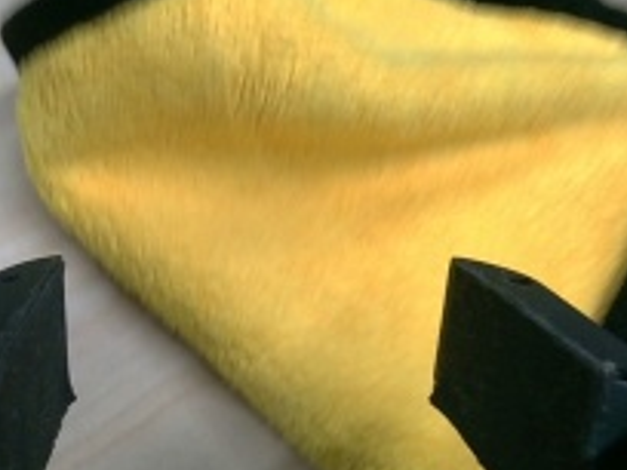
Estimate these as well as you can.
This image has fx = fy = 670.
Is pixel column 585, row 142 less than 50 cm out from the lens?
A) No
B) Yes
B) Yes
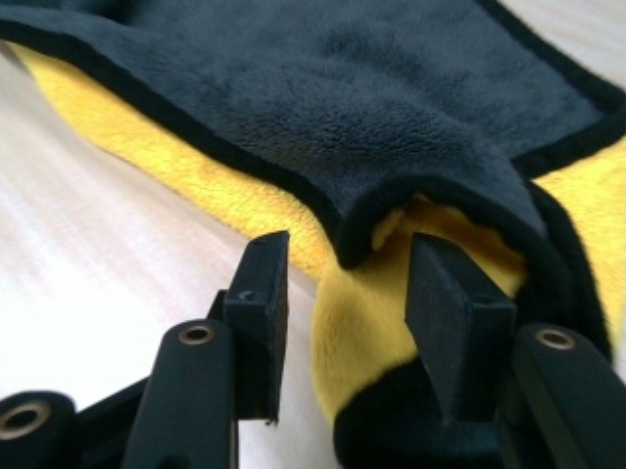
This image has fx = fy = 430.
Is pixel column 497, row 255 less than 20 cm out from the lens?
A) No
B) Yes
B) Yes
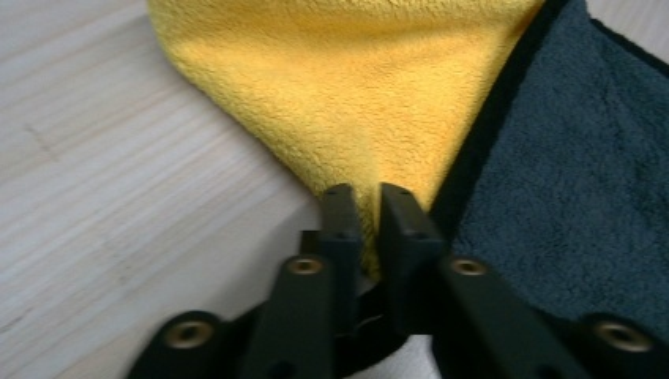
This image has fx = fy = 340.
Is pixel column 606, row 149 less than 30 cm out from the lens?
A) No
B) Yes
B) Yes
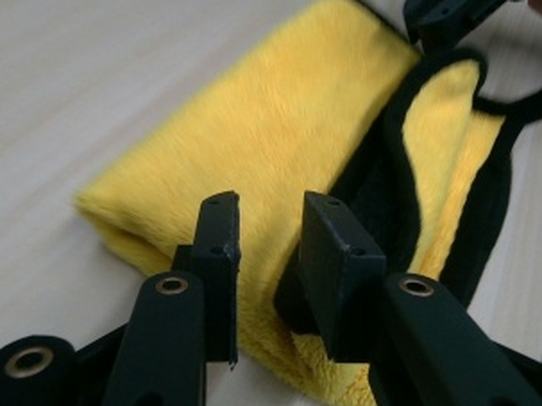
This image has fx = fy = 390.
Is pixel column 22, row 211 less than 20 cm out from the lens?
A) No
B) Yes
B) Yes
